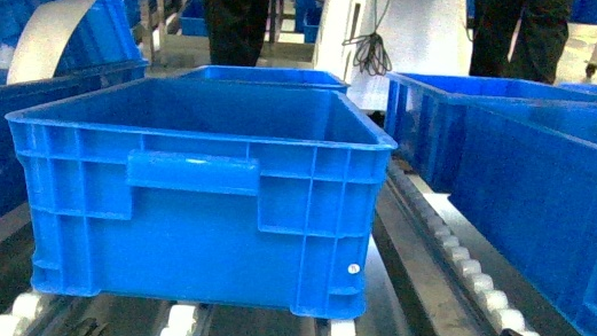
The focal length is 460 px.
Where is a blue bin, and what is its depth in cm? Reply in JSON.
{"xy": [261, 174], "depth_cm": 36.7}
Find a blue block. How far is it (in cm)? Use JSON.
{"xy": [539, 179], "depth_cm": 49.5}
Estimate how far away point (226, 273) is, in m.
0.41
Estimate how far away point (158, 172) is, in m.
0.36
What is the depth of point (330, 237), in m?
0.39
